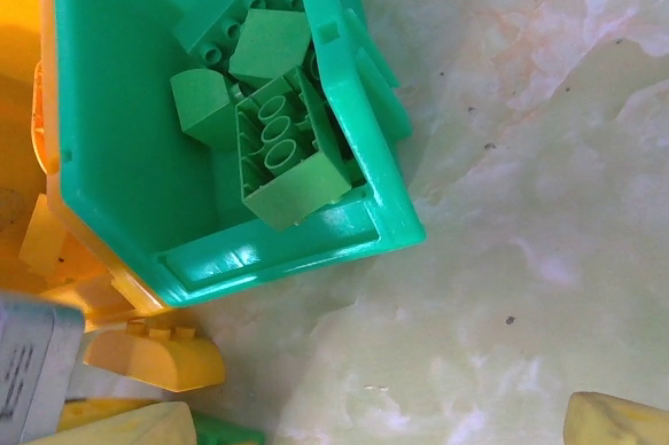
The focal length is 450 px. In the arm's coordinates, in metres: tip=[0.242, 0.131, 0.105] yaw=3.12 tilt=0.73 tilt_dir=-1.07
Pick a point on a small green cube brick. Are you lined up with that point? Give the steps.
Small green cube brick: pixel (273, 43)
Spot straight below the gripper: (475, 372)
Error right in the image ~ -0.071 m
Error up in the image ~ 0.142 m
Image right, in the arm's axes = (cos(yaw), sin(yaw)) = (cos(3.12), sin(3.12)) = (-1.000, 0.022)
Image up, in the arm's axes = (-sin(yaw), cos(yaw)) = (-0.022, -1.000)
Move = error right * image right + error up * image up = -0.071 * (-1.000, 0.022) + 0.142 * (-0.022, -1.000) = (0.068, -0.144) m
Target = tip + move = (0.242, 0.131) + (0.068, -0.144) = (0.310, -0.013) m
Length of the move = sqrt(0.068**2 + (-0.144)**2) = 0.159 m
Lined up (within 0.02 m)? 0.159 >= 0.02, so no
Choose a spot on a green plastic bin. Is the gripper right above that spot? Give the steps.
Green plastic bin: pixel (158, 197)
Spot straight below the gripper: (475, 372)
Error right in the image ~ -0.123 m
Error up in the image ~ 0.077 m
Image right, in the arm's axes = (cos(yaw), sin(yaw)) = (cos(3.12), sin(3.12)) = (-1.000, 0.022)
Image up, in the arm's axes = (-sin(yaw), cos(yaw)) = (-0.022, -1.000)
Move = error right * image right + error up * image up = -0.123 * (-1.000, 0.022) + 0.077 * (-0.022, -1.000) = (0.121, -0.080) m
Target = tip + move = (0.242, 0.131) + (0.121, -0.080) = (0.363, 0.051) m
Length of the move = sqrt(0.121**2 + (-0.080)**2) = 0.145 m
Lined up (within 0.02 m)? 0.145 >= 0.02, so no
